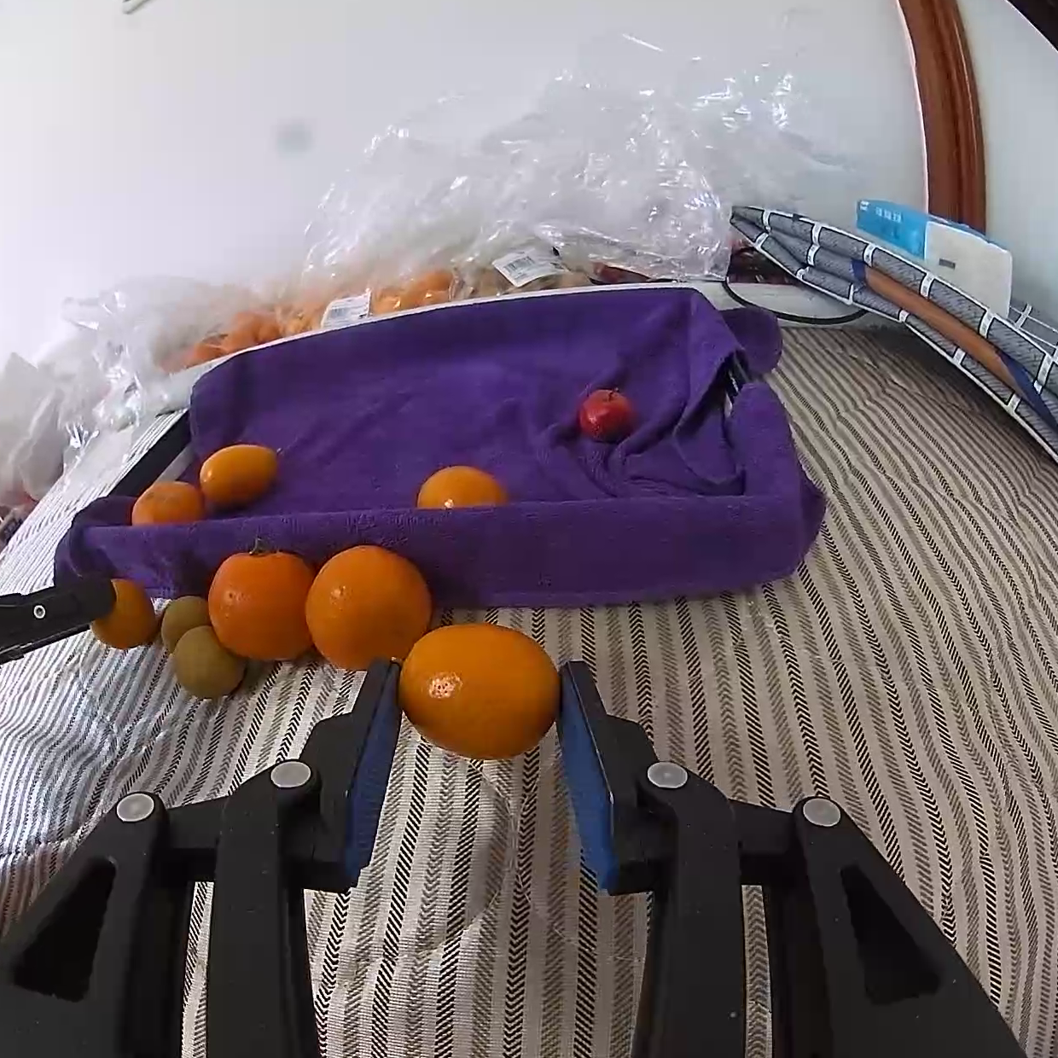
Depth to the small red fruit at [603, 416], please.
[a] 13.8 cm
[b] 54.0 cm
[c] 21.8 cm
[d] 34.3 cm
c
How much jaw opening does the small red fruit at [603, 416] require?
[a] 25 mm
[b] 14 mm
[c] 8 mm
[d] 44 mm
a
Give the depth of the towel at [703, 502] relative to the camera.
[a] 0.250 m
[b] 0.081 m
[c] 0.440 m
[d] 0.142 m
d
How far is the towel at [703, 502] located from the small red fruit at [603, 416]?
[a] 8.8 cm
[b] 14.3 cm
a
